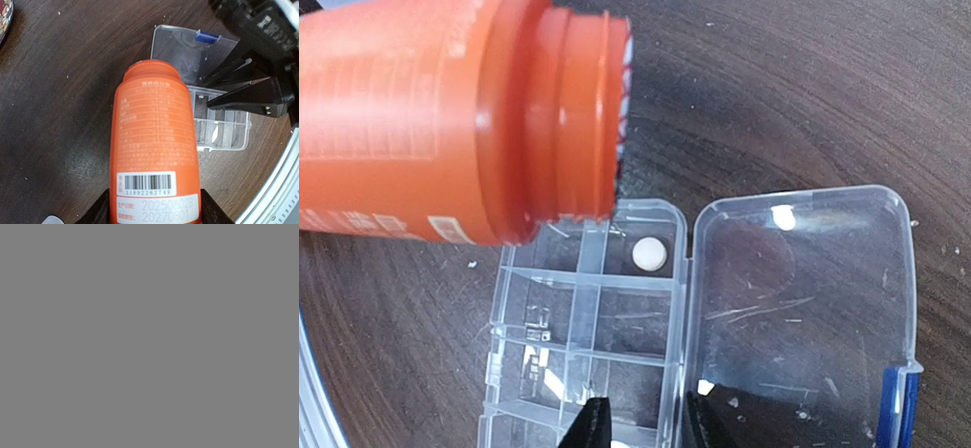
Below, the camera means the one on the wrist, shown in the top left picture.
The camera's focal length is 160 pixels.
Measure the surface at [221, 171] to the uncapped orange bottle at [156, 140], straight line. Report lengths in millimetres.
=> 155
how far the surface at [139, 114] from the surface at [103, 60]
Report lengths in millimetres.
=> 135
How far does the surface at [199, 24] sit from the surface at [61, 142]? Report lengths in millimetres.
=> 239
camera to the uncapped orange bottle at [156, 140] distance pls
Report lengths in millimetres.
=> 70
Tell me the distance from the viewpoint to the surface at [139, 114]. Report lengths in millimetres.
=> 75
Is the separation between the surface at [199, 24] and the camera under 440 millimetres? Reply YES or NO.
=> YES
Order the surface at [126, 137] and the surface at [60, 45] by distance to the camera: which is closest?
=> surface at [126, 137]
Is the surface at [61, 142] less than 100 millimetres away from where the picture was taken? Reply YES or NO.
=> NO
